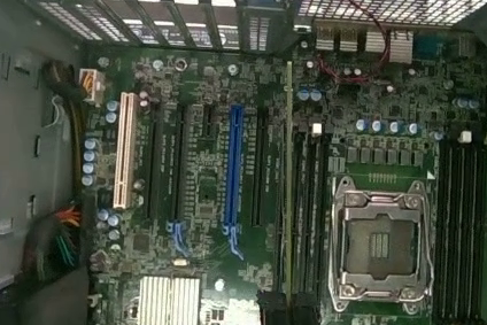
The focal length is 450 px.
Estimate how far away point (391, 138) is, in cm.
35.3
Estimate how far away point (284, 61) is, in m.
0.35
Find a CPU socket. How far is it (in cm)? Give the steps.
Position in the image: (379, 242)
Edge pixels: (375, 191), (382, 301)
Size in the image = sqrt((382 - 375)^2 + (301 - 191)^2) = 110 px
True size ≈ 8.4 cm
Distance from the camera = focal length * true size / size in the image = 450 * 8.4 / 110 = 34.4 cm
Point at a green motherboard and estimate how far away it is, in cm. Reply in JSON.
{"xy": [211, 227], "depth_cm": 34.6}
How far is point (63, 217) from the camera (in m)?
0.30
